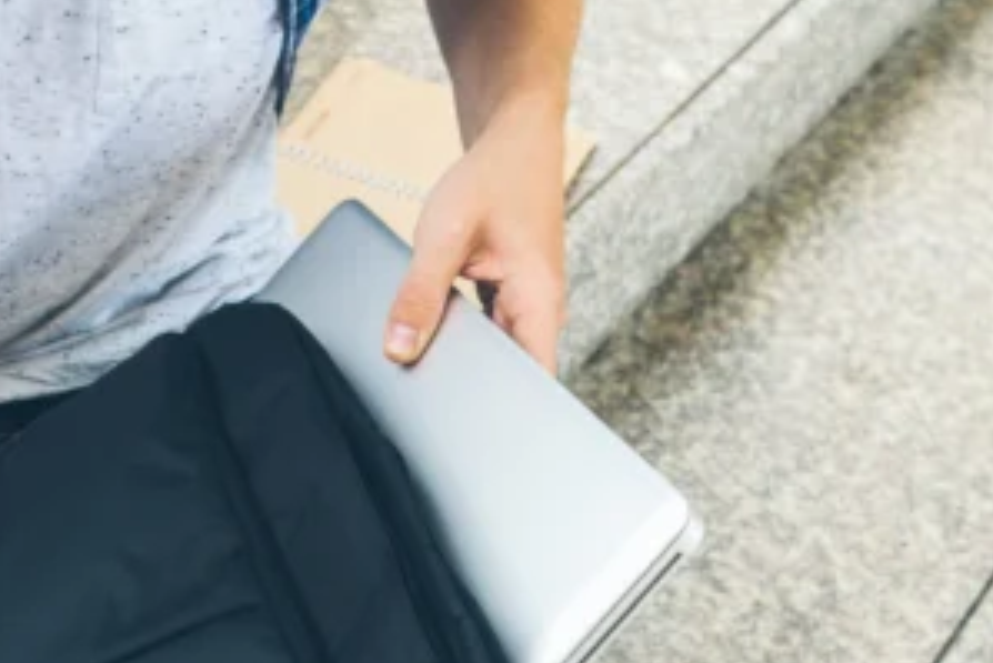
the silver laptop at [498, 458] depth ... 1.21 m
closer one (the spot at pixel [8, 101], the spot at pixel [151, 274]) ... the spot at pixel [8, 101]
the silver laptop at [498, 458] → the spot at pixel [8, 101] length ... 0.33 m
